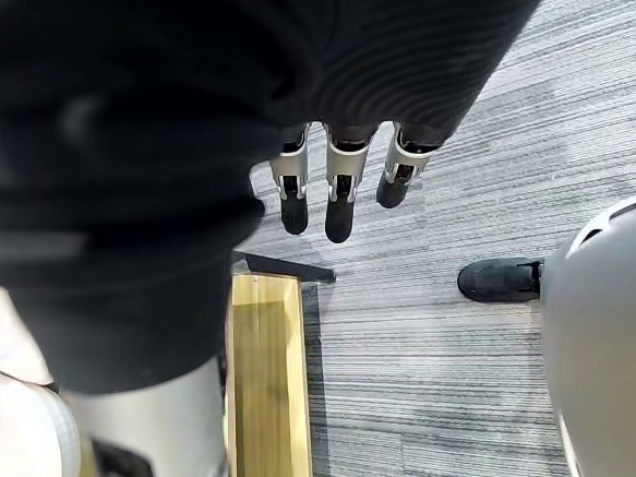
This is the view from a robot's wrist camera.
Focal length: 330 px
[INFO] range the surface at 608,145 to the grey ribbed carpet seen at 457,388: 42.5 cm
